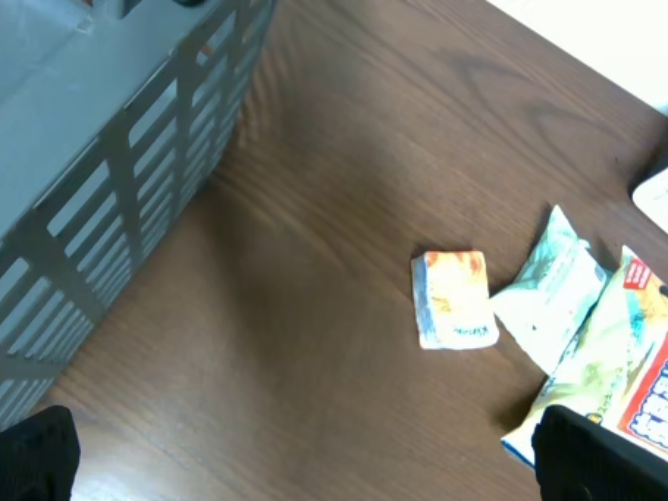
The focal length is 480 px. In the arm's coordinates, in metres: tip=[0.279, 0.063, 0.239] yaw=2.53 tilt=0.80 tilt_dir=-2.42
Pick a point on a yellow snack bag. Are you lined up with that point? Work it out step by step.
Yellow snack bag: at (648, 368)
Where the gripper would land if lowered straight down: (212, 424)
Error right in the image ~ 0.315 m
Error up in the image ~ 0.044 m
Image right, in the arm's axes = (cos(yaw), sin(yaw)) = (cos(2.53), sin(2.53)) = (-0.819, 0.574)
Image up, in the arm's axes = (-sin(yaw), cos(yaw)) = (-0.574, -0.819)
Move = error right * image right + error up * image up = 0.315 * (-0.819, 0.574) + 0.044 * (-0.574, -0.819) = (-0.283, 0.145) m
Target = tip + move = (0.279, 0.063) + (-0.283, 0.145) = (-0.004, 0.208) m
Length of the move = sqrt((-0.283)**2 + 0.145**2) = 0.318 m
Lined up (within 0.02 m)? 0.318 >= 0.02, so no
